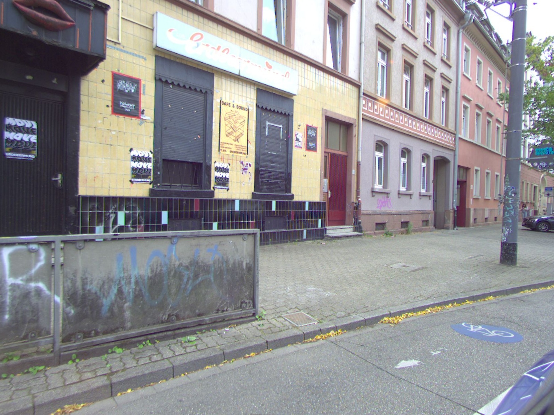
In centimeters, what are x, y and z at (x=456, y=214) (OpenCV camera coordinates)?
(974, 35, 1929)

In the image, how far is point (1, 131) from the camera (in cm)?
501

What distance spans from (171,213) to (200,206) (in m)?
0.68

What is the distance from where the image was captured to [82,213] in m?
5.64

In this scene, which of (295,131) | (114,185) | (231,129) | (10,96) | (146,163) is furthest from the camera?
(295,131)

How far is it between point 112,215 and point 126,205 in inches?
12.1

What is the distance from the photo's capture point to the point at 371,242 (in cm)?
1065

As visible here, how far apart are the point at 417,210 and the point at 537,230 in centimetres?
957

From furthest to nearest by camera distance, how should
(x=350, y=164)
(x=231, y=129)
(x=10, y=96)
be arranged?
(x=350, y=164)
(x=231, y=129)
(x=10, y=96)

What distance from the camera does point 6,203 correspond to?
201 inches

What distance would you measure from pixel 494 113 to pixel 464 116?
21.1 feet

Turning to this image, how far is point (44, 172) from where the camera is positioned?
5.47 metres

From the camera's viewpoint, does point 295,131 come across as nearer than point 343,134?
Yes

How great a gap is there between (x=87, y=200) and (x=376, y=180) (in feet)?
34.2

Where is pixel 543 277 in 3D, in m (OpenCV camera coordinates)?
(5.39, 1.36, 7.28)

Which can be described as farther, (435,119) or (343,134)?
(435,119)

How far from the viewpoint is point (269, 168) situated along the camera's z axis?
896 cm

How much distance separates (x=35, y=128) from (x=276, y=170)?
546cm

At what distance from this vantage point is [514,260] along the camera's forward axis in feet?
28.8

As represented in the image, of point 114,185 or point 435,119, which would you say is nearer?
point 114,185

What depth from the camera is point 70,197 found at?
5.61m

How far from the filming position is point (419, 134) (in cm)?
1540

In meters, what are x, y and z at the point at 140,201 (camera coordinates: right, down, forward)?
(-2.58, -0.11, 6.36)
